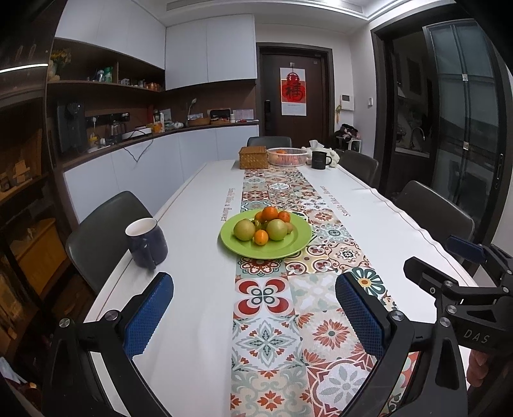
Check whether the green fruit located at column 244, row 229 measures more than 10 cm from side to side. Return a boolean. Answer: False
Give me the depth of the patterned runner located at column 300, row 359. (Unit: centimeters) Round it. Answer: 21 cm
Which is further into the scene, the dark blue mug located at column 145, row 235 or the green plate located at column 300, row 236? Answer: The green plate
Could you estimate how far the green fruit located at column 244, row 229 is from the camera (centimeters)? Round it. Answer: 44 cm
